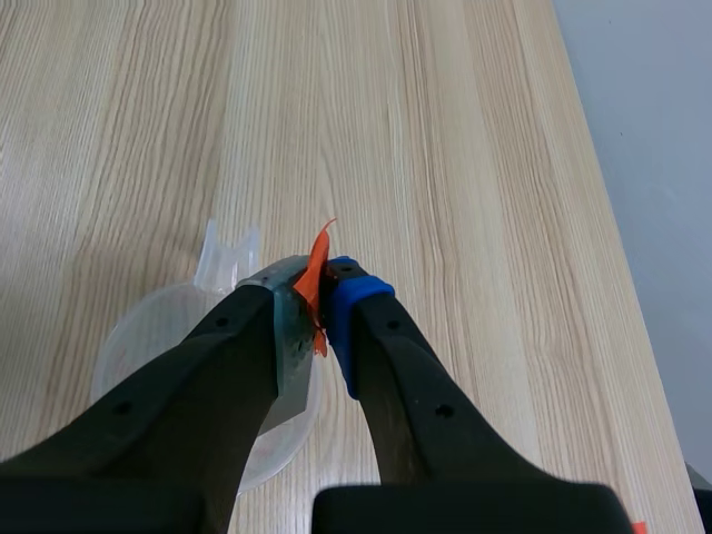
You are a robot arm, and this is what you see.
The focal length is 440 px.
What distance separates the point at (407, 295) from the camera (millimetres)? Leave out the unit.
336
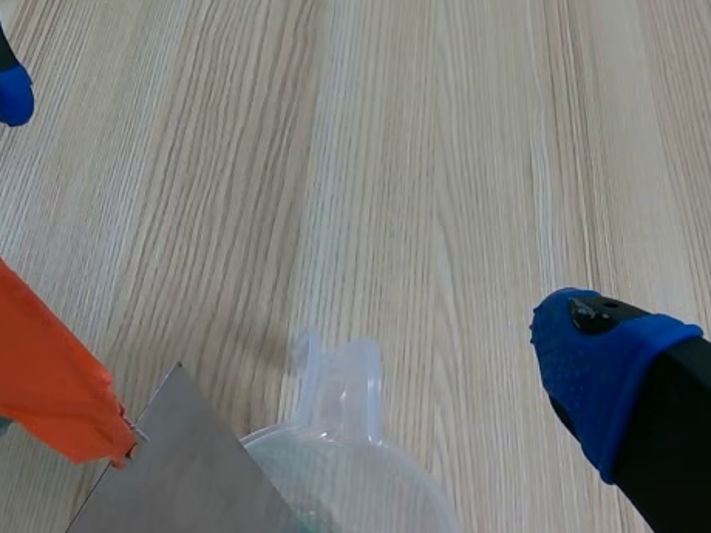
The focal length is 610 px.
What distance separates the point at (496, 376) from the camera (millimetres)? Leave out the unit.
316
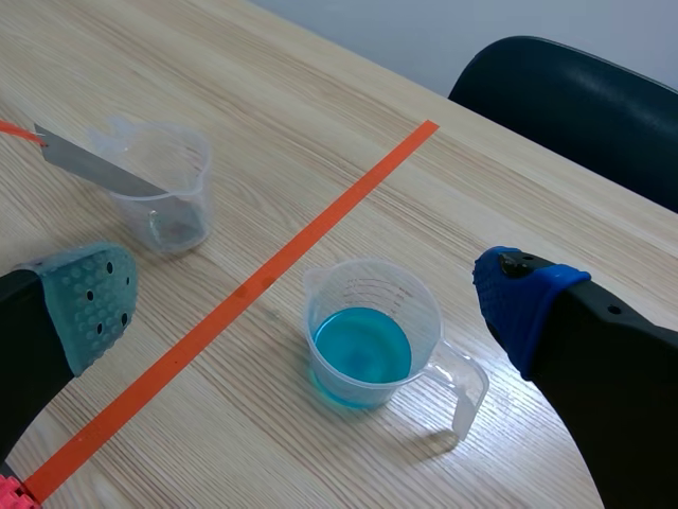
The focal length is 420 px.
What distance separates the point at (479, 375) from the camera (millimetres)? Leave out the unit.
348
